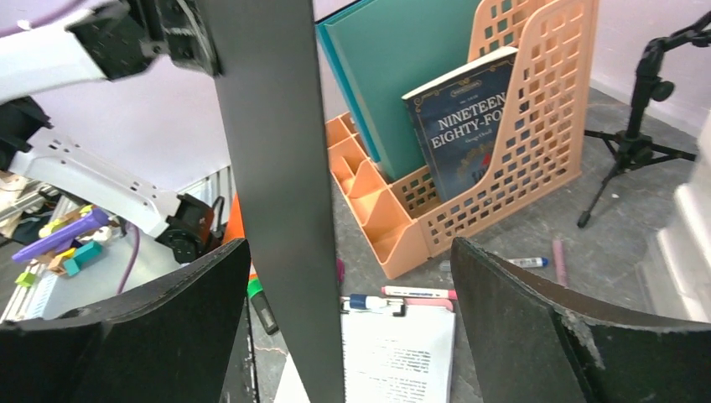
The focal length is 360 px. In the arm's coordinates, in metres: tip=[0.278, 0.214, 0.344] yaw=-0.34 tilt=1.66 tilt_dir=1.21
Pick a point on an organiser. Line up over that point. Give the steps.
Organiser: pixel (411, 224)
Spot straight below the gripper: below the image
Error right in the image ≈ -0.003 m
Error up in the image ≈ 0.215 m
Image right, in the arm's axes = (cos(yaw), sin(yaw)) = (cos(-0.34), sin(-0.34)) = (0.943, -0.333)
Image up, in the arm's axes = (-sin(yaw), cos(yaw)) = (0.333, 0.943)
Move = error right × image right + error up × image up = -0.003 × (0.943, -0.333) + 0.215 × (0.333, 0.943) = (0.069, 0.204) m
Target = tip + move = (0.278, 0.214) + (0.069, 0.204) = (0.347, 0.418) m
Length of the move = √(0.069² + 0.204²) = 0.215 m
Already lined up (within 0.02 m)? 0.215 ≥ 0.02, so no
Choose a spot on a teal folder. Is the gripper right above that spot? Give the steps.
Teal folder: pixel (393, 41)
Spot straight below the gripper: below the image
Error right in the image ≈ 0.028 m
Error up in the image ≈ 0.361 m
Image right, in the arm's axes = (cos(yaw), sin(yaw)) = (cos(-0.34), sin(-0.34)) = (0.943, -0.333)
Image up, in the arm's axes = (-sin(yaw), cos(yaw)) = (0.333, 0.943)
Move = error right × image right + error up × image up = 0.028 × (0.943, -0.333) + 0.361 × (0.333, 0.943) = (0.147, 0.331) m
Target = tip + move = (0.278, 0.214) + (0.147, 0.331) = (0.425, 0.545) m
Length of the move = √(0.147² + 0.331²) = 0.362 m
Lined up (within 0.02 m)? 0.362 ≥ 0.02, so no
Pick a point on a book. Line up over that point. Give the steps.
Book: pixel (455, 105)
Spot straight below the gripper: below the image
Error right in the image ≈ 0.084 m
Error up in the image ≈ 0.311 m
Image right, in the arm's axes = (cos(yaw), sin(yaw)) = (cos(-0.34), sin(-0.34)) = (0.943, -0.333)
Image up, in the arm's axes = (-sin(yaw), cos(yaw)) = (0.333, 0.943)
Move = error right × image right + error up × image up = 0.084 × (0.943, -0.333) + 0.311 × (0.333, 0.943) = (0.183, 0.265) m
Target = tip + move = (0.278, 0.214) + (0.183, 0.265) = (0.461, 0.479) m
Length of the move = √(0.183² + 0.265²) = 0.322 m
Already lined up (within 0.02 m)? 0.322 ≥ 0.02, so no
